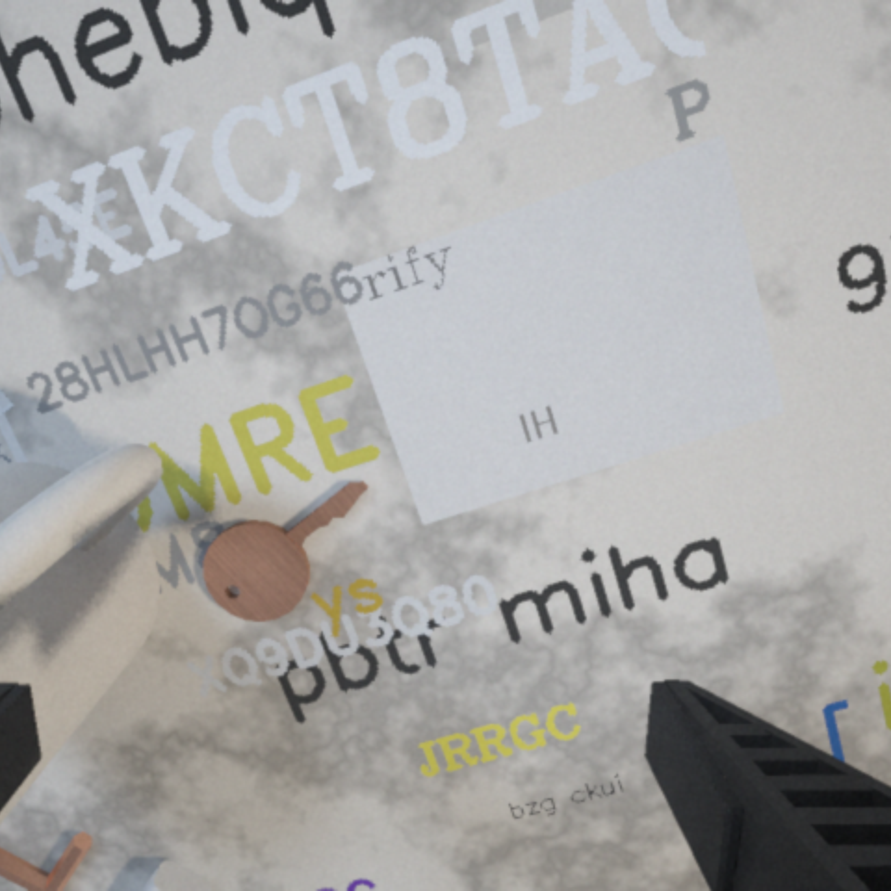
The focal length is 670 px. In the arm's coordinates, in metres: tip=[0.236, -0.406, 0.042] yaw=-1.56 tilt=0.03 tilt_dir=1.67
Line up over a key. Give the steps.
Key: at (268, 561)
Spot straight below the gripper: (383, 520)
Error right in the image ≈ -0.030 m
Error up in the image ≈ -0.011 m
Image right, in the arm's axes = (cos(yaw), sin(yaw)) = (cos(-1.56), sin(-1.56)) = (0.011, -1.000)
Image up, in the arm's axes = (-sin(yaw), cos(yaw)) = (1.000, 0.011)
Move = error right * image right + error up * image up = -0.030 * (0.011, -1.000) + (-0.011) * (1.000, 0.011) = (-0.011, 0.030) m
Target = tip + move = (0.236, -0.406) + (-0.011, 0.030) = (0.225, -0.376) m
Length of the move = sqrt((-0.011)^2 + 0.030^2) = 0.032 m
Lined up already (within 0.02 m)? 0.032 >= 0.02, so no
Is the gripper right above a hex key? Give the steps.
Hex key: at (32, 873)
Spot straight below the gripper: (383, 520)
Error right in the image ≈ -0.106 m
Error up in the image ≈ -0.112 m
Image right, in the arm's axes = (cos(yaw), sin(yaw)) = (cos(-1.56), sin(-1.56)) = (0.011, -1.000)
Image up, in the arm's axes = (-sin(yaw), cos(yaw)) = (1.000, 0.011)
Move = error right * image right + error up * image up = -0.106 * (0.011, -1.000) + (-0.112) * (1.000, 0.011) = (-0.113, 0.105) m
Target = tip + move = (0.236, -0.406) + (-0.113, 0.105) = (0.123, -0.301) m
Length of the move = sqrt((-0.113)^2 + 0.105^2) = 0.154 m
Lined up (within 0.02 m)? 0.154 >= 0.02, so no
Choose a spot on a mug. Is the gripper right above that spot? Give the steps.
Mug: at (26, 639)
Spot straight below the gripper: (383, 520)
Error right in the image ≈ -0.063 m
Error up in the image ≈ -0.005 m
Image right, in the arm's axes = (cos(yaw), sin(yaw)) = (cos(-1.56), sin(-1.56)) = (0.011, -1.000)
Image up, in the arm's axes = (-sin(yaw), cos(yaw)) = (1.000, 0.011)
Move = error right * image right + error up * image up = -0.063 * (0.011, -1.000) + (-0.005) * (1.000, 0.011) = (-0.006, 0.063) m
Target = tip + move = (0.236, -0.406) + (-0.006, 0.063) = (0.230, -0.343) m
Length of the move = sqrt((-0.006)^2 + 0.063^2) = 0.063 m
Lined up (within 0.02 m)? 0.063 >= 0.02, so no
